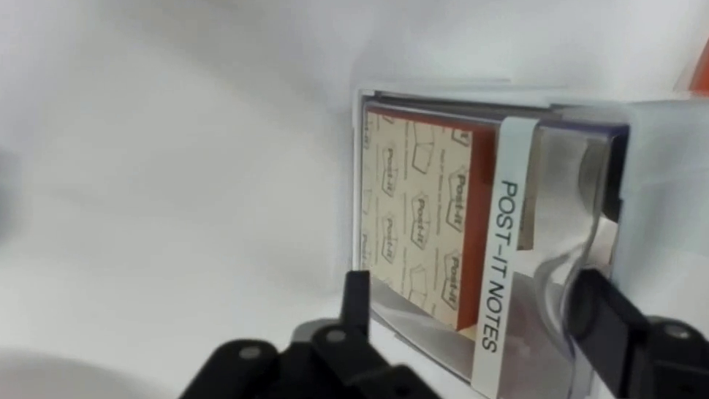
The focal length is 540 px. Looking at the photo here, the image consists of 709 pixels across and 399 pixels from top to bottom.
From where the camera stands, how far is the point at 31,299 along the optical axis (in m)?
0.217

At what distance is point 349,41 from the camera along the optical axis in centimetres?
25.7

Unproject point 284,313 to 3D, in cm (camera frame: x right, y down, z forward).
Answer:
(-3.6, 5.9, 27.7)

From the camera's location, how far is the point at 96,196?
22.0cm

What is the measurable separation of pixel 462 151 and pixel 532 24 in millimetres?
157

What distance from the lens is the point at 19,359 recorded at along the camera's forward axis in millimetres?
220

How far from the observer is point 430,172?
0.216 meters

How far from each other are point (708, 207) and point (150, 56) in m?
0.217

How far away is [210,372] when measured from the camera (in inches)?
4.26

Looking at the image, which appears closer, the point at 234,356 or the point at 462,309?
the point at 234,356

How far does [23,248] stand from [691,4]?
1.432 feet

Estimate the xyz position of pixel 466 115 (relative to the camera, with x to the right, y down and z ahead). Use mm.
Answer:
(42, -31, 199)

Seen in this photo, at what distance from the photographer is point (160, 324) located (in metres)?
0.246

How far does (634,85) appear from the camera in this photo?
1.224ft

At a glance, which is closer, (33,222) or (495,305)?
(495,305)

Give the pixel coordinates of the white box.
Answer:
(702,158)

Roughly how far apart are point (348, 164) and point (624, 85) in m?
0.220

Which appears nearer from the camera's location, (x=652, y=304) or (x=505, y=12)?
(x=652, y=304)
